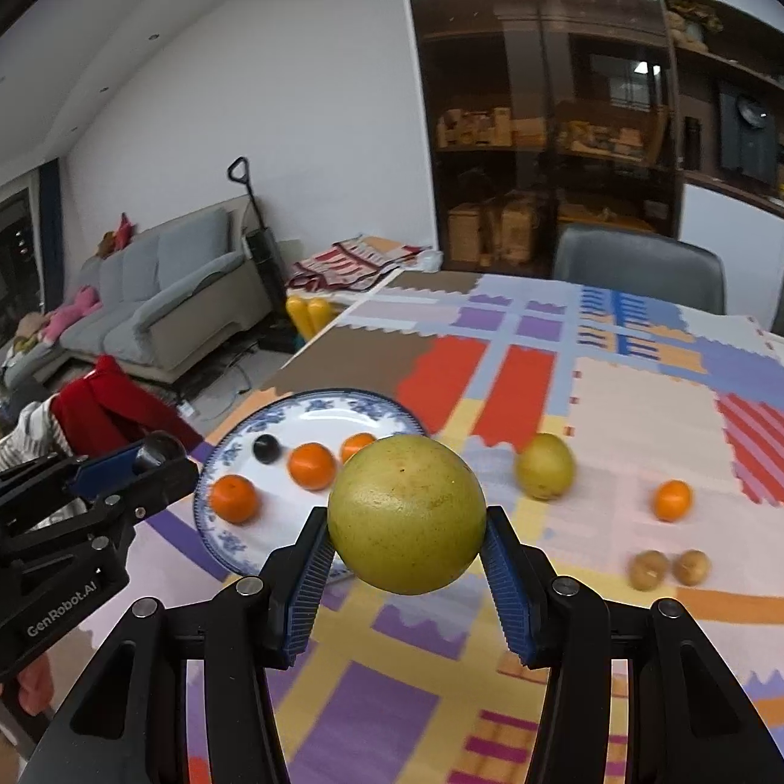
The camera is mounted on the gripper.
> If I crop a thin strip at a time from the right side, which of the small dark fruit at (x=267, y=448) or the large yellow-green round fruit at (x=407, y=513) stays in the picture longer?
The small dark fruit.
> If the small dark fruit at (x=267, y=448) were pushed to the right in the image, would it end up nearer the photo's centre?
Yes.
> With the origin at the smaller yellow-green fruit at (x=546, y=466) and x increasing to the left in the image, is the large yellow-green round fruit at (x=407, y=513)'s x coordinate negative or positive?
Positive.
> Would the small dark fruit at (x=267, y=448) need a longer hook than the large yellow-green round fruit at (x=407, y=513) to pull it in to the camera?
Yes.
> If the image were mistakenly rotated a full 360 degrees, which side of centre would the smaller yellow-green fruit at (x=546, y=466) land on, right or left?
Right.
